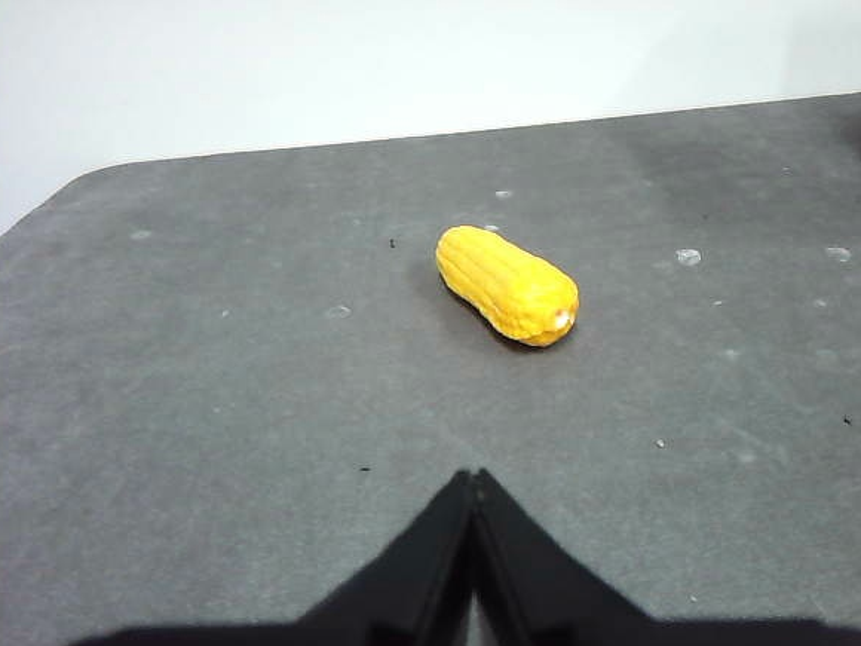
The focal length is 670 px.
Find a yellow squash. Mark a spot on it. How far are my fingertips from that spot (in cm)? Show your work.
Where the fingertips would meet: at (476, 517), depth ≈ 12.3 cm
Yellow squash: at (527, 299), depth ≈ 35.0 cm
Forward = object depth − fingertip depth = 35.0 − 12.3 = 22.7 cm
Right of the fingertips ≈ 2.8 cm
Down from the fingertips ≈ -5.9 cm
Straight-line distance = √(forward² + right² + down²) = √(22.7² + 2.8² + (-5.9)²) = 23.6 cm
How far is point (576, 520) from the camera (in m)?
0.27
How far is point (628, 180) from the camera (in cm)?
57.0
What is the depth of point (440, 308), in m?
0.42
